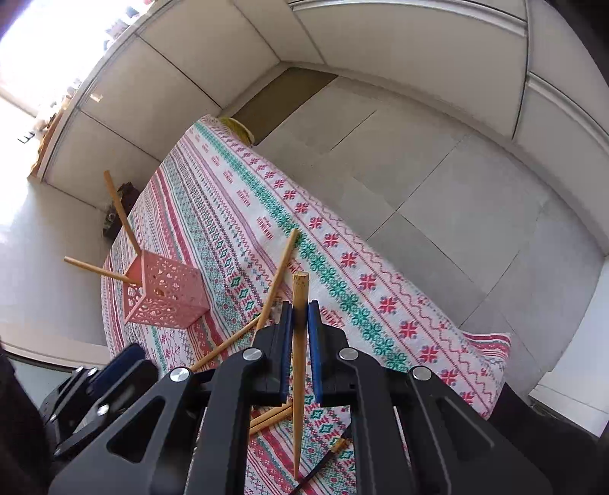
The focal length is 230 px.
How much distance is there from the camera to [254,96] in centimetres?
101.1

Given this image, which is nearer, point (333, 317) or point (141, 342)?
point (333, 317)

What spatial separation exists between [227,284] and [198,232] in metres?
0.12

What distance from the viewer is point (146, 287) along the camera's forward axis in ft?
0.69

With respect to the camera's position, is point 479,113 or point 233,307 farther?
point 479,113

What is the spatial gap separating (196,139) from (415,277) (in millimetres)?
587

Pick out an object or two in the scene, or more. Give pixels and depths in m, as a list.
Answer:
- patterned tablecloth [236, 183]: 0.338 m
- pink lattice basket [168, 297]: 0.234 m

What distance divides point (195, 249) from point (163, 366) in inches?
8.16

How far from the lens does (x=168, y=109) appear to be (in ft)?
2.63

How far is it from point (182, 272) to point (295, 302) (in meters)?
0.23

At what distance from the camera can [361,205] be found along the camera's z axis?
574mm

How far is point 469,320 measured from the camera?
0.38 m

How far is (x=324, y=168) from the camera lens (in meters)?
0.66

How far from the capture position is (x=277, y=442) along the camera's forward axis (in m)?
0.19

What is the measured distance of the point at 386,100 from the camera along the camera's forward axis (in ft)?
2.08

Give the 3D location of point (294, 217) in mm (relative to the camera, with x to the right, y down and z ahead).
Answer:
(-7, -39, 261)

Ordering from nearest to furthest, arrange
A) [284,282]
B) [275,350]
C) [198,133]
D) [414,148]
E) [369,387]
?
[369,387], [275,350], [284,282], [198,133], [414,148]

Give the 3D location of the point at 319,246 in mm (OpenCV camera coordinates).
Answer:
(20, -6, 236)
